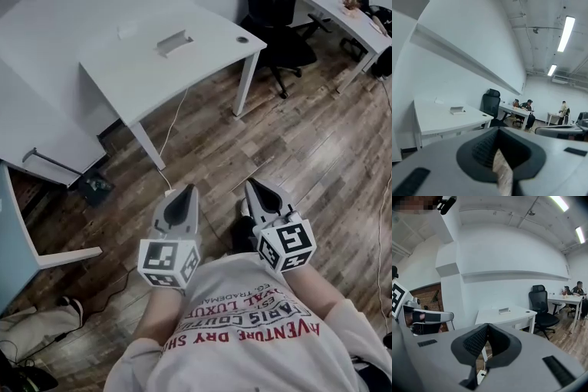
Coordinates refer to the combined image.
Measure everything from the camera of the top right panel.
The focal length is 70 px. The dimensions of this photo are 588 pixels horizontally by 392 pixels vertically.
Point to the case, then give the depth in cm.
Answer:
(458, 110), 70.2 cm

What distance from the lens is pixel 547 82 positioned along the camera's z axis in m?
3.355

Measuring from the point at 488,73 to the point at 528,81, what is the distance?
137.48 inches

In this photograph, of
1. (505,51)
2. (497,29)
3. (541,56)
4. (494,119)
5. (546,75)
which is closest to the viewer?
(497,29)

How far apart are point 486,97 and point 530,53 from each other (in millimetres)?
1976

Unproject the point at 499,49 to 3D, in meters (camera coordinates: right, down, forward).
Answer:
(0.148, -0.799, 1.054)

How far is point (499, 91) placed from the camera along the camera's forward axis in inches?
68.58

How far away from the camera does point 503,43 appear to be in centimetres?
106.9

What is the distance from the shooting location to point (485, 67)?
38.10 inches

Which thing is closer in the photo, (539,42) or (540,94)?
(539,42)

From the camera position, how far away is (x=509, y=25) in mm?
1017

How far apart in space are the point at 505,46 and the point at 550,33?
118.2 centimetres

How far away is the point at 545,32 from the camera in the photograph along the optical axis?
3.216 ft

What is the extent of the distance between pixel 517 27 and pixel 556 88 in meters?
3.968

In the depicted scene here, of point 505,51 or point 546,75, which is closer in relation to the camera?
point 505,51

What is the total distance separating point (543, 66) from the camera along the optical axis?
8.063ft

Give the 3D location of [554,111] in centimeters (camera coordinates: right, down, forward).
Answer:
(365.2, 85.6, 330.4)

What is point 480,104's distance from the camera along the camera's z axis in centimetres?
133.2
